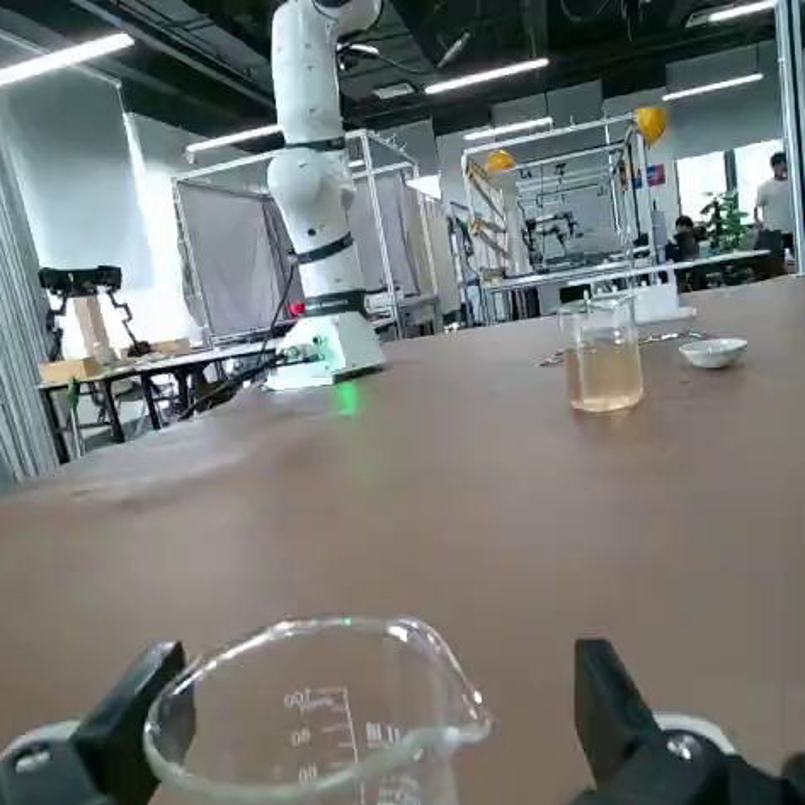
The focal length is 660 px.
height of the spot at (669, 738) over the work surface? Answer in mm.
63
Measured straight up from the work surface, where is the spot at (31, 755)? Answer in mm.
80
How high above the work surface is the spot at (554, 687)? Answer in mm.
0
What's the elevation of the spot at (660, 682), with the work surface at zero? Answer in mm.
0
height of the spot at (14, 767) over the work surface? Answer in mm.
80
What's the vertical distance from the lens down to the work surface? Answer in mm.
146
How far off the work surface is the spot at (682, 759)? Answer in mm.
64
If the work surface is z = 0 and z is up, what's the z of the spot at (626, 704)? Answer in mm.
62
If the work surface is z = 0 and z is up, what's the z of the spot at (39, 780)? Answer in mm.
79
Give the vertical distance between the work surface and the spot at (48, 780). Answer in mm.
79
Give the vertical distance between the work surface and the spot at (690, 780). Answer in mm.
64
